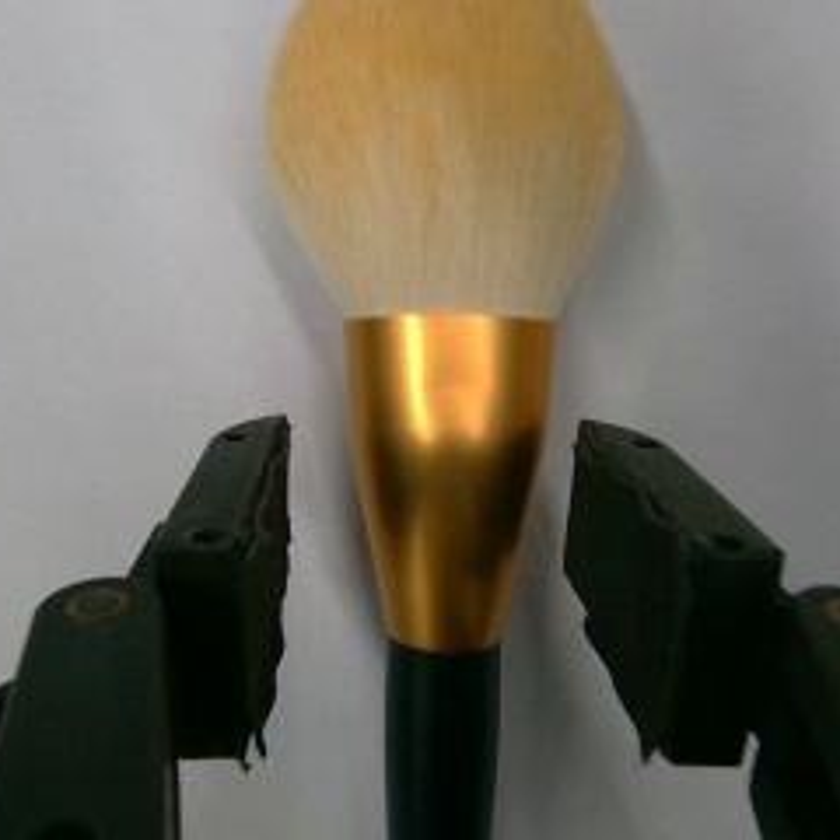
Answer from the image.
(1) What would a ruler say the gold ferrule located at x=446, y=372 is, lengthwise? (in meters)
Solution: 0.039 meters
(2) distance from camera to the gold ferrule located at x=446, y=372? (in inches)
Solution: 3.3 inches
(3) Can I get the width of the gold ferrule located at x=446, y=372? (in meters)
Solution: 0.020 meters
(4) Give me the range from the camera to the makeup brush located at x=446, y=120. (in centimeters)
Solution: 7.3 centimeters
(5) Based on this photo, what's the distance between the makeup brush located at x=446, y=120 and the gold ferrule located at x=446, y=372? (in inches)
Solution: 1.0 inches
